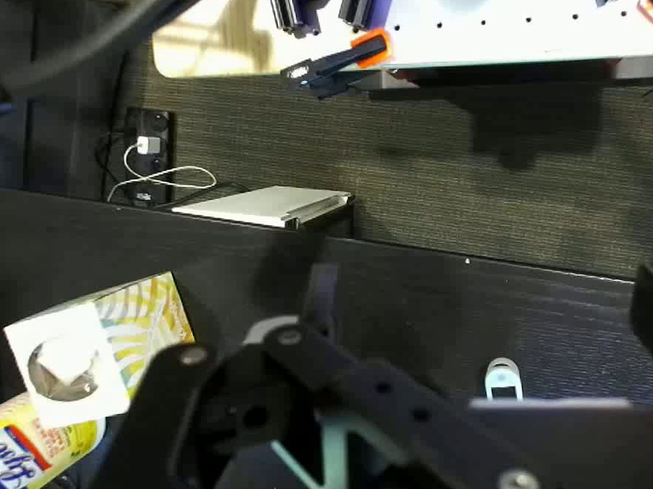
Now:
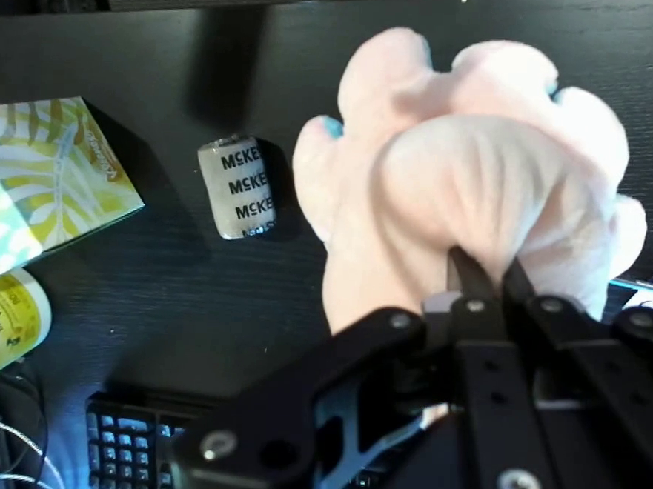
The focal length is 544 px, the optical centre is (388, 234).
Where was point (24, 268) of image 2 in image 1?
hidden
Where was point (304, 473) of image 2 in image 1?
on the gripper
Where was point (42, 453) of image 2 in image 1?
out of view
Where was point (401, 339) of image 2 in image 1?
on the gripper
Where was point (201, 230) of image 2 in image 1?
hidden
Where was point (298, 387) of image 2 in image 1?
on the gripper
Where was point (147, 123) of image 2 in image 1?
[217, 299]
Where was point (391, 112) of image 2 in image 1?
hidden
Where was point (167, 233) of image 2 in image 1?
hidden
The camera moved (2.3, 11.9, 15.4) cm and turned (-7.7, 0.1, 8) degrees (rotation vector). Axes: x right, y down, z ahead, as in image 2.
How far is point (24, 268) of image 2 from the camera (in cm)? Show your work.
Same point in image 1: hidden, so can't triangulate
Depth: about 56.5 cm
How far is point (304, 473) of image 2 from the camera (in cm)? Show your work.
Same point in image 1: it moves with the camera, so can't triangulate
Depth: about 8.6 cm
